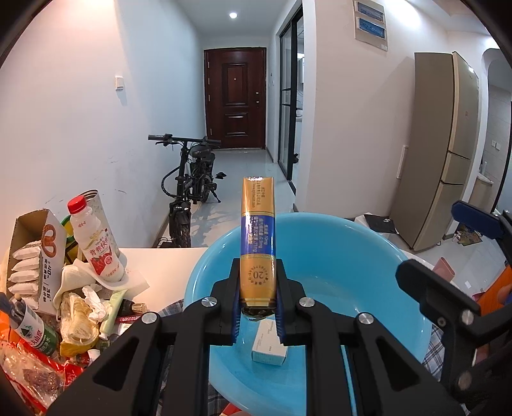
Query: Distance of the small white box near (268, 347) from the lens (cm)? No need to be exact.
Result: It's 20 centimeters away.
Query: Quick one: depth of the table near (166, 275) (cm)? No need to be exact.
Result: I'd estimate 36 centimeters.
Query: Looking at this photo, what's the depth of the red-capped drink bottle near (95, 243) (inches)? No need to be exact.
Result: 10 inches from the camera.
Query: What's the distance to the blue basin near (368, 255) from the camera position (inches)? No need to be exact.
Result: Roughly 11 inches from the viewpoint.
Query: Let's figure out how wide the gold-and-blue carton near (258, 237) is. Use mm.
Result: About 18 millimeters, judging by the image.
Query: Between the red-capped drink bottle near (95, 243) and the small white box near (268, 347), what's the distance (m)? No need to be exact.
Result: Close to 0.33 meters.
